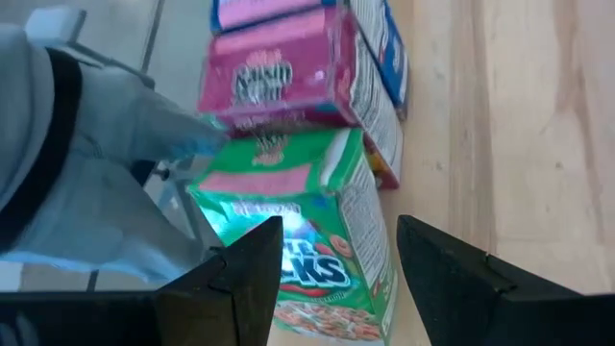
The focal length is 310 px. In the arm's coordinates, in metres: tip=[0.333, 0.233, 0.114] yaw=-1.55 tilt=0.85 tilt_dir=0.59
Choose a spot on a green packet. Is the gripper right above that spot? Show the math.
Green packet: at (299, 239)
Going straight down, the gripper lands at: (354, 231)
Error right in the image ≈ -0.024 m
Error up in the image ≈ -0.002 m
Image right, in the arm's axes = (cos(yaw), sin(yaw)) = (cos(-1.55), sin(-1.55)) = (0.021, -1.000)
Image up, in the arm's axes = (-sin(yaw), cos(yaw)) = (1.000, 0.021)
Move = error right × image right + error up × image up = -0.024 × (0.021, -1.000) + (-0.002) × (1.000, 0.021) = (-0.003, 0.024) m
New position = tip + move = (0.333, 0.233) + (-0.003, 0.024) = (0.330, 0.257) m
Distance to move = √((-0.003)² + 0.024²) = 0.024 m
Lined up (within 0.02 m)? 0.024 ≥ 0.02, so no
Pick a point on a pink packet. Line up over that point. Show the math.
Pink packet: at (279, 78)
Going straight down, the gripper lands at: (354, 231)
Error right in the image ≈ -0.018 m
Error up in the image ≈ 0.058 m
Image right, in the arm's axes = (cos(yaw), sin(yaw)) = (cos(-1.55), sin(-1.55)) = (0.021, -1.000)
Image up, in the arm's axes = (-sin(yaw), cos(yaw)) = (1.000, 0.021)
Move = error right × image right + error up × image up = -0.018 × (0.021, -1.000) + 0.058 × (1.000, 0.021) = (0.058, 0.019) m
New position = tip + move = (0.333, 0.233) + (0.058, 0.019) = (0.391, 0.252) m
Distance to move = √(0.058² + 0.019²) = 0.061 m
Already lined up (within 0.02 m)? 0.061 ≥ 0.02, so no
